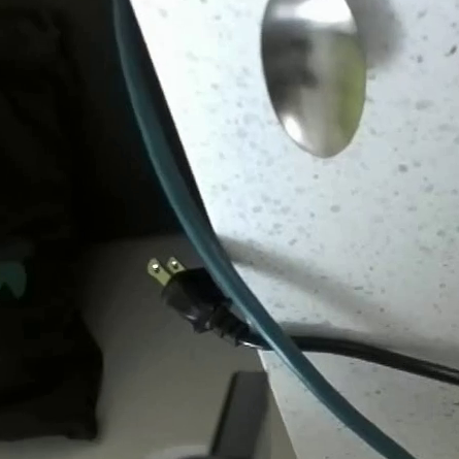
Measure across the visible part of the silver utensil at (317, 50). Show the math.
Real size ≈ 3.2 cm
Endpoints: (261, 50), (362, 50)
Size in the image = 362 − 261 = 101 px
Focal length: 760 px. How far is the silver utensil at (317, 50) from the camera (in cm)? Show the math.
Distance from the camera = focal length × real size / size in the image = 760 × 3.2 / 101 = 24.1 cm
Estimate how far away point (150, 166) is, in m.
0.701
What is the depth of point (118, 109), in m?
0.666
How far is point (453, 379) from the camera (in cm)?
34.3
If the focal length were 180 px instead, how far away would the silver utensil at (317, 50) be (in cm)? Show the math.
Distance from the camera = focal length × real size / size in the image = 180 × 3.2 / 101 = 5.7 cm
